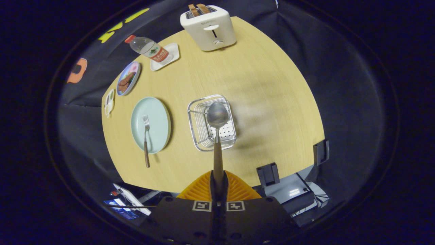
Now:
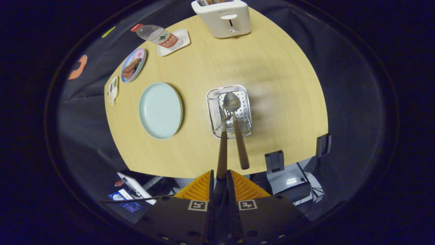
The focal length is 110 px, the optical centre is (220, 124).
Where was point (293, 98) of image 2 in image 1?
[283, 107]
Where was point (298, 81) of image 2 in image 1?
[287, 89]
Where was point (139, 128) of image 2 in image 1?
[131, 142]
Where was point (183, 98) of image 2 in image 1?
[171, 114]
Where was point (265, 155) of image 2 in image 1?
[257, 168]
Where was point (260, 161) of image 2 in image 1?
[252, 175]
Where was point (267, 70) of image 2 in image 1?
[254, 81]
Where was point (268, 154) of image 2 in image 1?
[260, 167]
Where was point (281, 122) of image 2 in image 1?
[272, 134]
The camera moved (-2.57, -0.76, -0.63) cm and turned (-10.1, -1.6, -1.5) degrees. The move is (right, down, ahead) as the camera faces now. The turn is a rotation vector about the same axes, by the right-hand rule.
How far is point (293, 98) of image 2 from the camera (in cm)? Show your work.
Match in image 1: (283, 107)
Lens distortion: too large to triangulate
Estimated depth ≈ 24.1 cm
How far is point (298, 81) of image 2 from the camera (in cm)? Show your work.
Match in image 1: (287, 89)
Lens distortion: too large to triangulate
Estimated depth ≈ 22.7 cm
